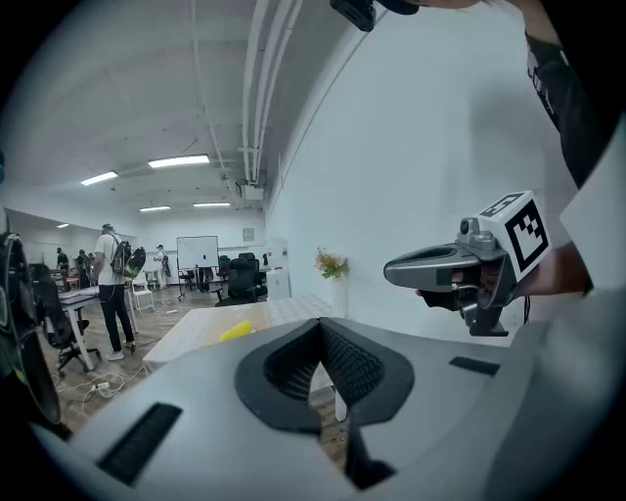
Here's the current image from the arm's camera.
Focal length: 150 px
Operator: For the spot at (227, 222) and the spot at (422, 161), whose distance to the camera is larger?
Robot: spot at (227, 222)
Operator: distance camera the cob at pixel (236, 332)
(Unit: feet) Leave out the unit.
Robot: 1.6
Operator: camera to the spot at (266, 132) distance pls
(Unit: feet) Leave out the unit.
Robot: 7.8
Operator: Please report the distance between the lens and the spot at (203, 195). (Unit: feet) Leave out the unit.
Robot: 14.1
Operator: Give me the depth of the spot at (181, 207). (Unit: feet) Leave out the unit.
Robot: 13.8
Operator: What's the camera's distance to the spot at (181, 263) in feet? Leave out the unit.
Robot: 10.8
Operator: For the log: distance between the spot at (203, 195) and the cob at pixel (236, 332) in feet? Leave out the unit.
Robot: 18.5
